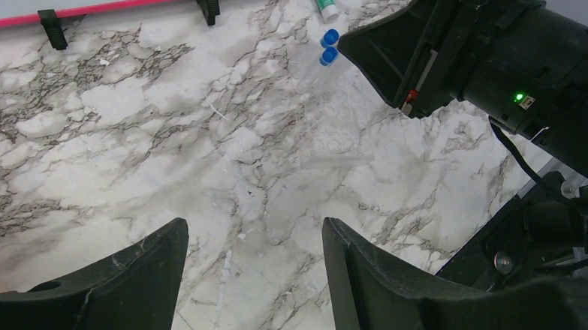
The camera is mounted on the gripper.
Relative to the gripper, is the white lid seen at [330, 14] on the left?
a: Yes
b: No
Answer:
b
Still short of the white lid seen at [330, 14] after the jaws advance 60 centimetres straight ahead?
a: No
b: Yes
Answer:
a
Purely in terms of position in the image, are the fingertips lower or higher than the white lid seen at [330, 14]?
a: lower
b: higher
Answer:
a
